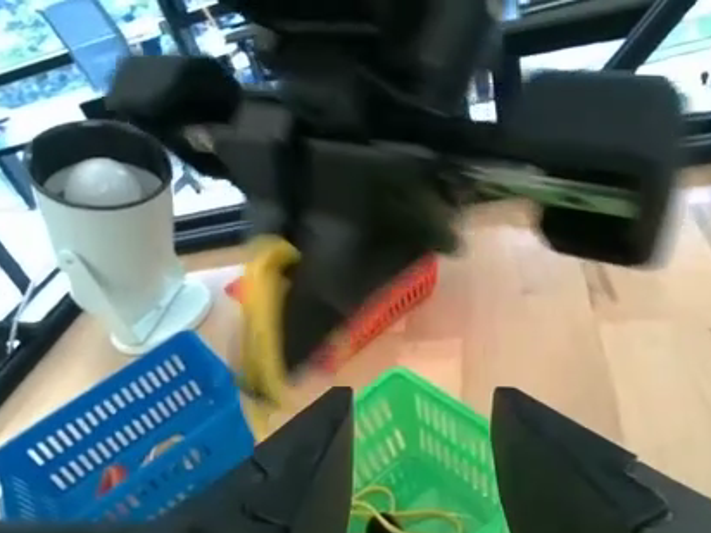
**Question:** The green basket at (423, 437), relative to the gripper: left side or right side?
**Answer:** Right.

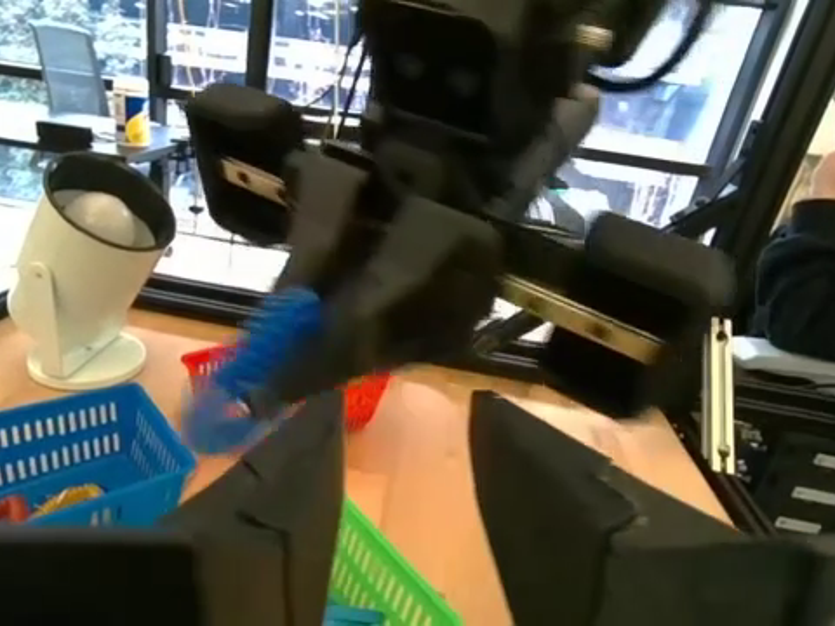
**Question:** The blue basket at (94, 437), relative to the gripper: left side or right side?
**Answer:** Left.

